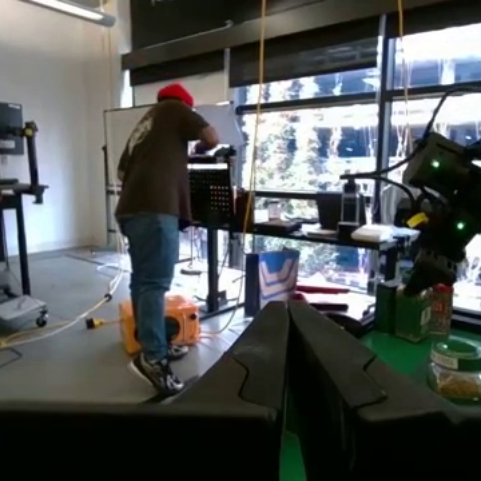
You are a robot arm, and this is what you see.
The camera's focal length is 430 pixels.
What distance along the pointing axis separates the jaws from the jar at (458, 358)? Reply in plain English.
Answer:
Around 0.217 meters to go.
Should the hand be moved left or right to match up with the jar at (458, 358)? Reply in plain English.
Answer:
That's right.
Gripper-frame vertical error to the jar at (458, 358)? Reply in plain English.
Answer:
Looks like 0.162 meters down.
